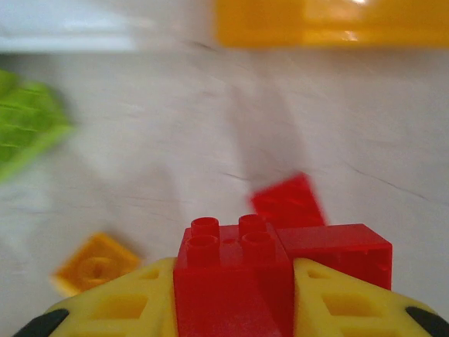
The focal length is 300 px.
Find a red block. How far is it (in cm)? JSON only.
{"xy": [234, 270], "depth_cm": 7.6}
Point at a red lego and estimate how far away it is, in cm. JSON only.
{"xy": [287, 203], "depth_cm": 14.5}
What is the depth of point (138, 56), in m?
0.175
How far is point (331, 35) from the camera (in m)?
0.129
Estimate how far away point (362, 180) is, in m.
0.161
